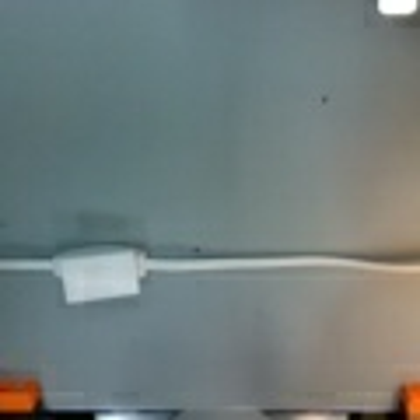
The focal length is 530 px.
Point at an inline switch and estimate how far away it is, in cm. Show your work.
Location: (96, 274)
Edges: (62, 277), (145, 267)
Span in the image = √((145 − 62)² + (277 − 267)²) = 84 px
True span ≈ 5.0 cm
Distance from the camera = focal length × true span / span in the image = 530 × 5.0 / 84 = 31.5 cm
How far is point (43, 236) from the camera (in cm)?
34.2
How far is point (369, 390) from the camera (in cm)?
38.6
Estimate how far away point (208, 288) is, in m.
0.357
